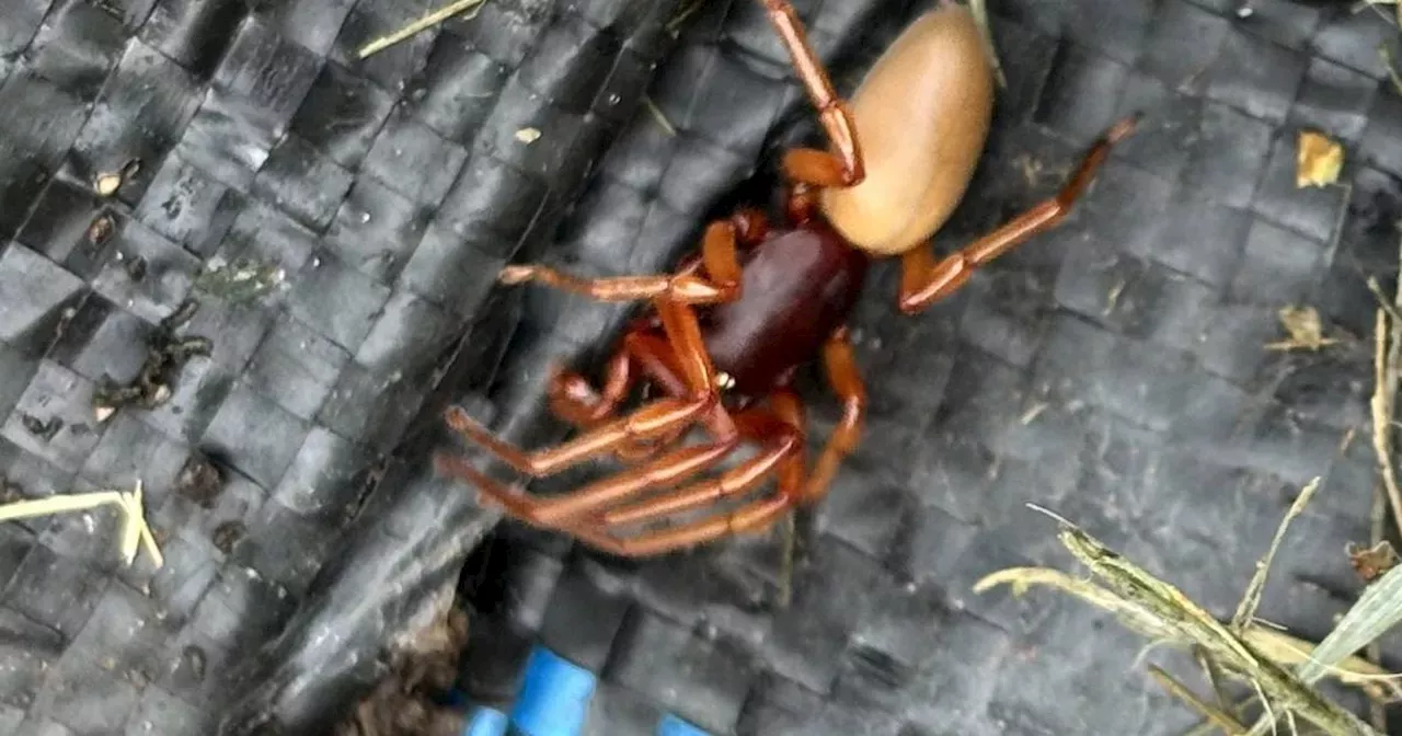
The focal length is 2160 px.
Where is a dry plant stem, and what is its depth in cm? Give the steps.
Pixel: (1182, 629)
Edges: (1000, 572), (1372, 732)
Apparent size = sqrt((1372 - 1000)^2 + (732 - 572)^2) = 405 px
True size: about 1.1 cm
Distance = focal length * true size / apparent size = 2160 * 1.1 / 405 = 5.9 cm
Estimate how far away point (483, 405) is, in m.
0.06
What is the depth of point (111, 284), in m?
0.06
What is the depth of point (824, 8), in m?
0.06
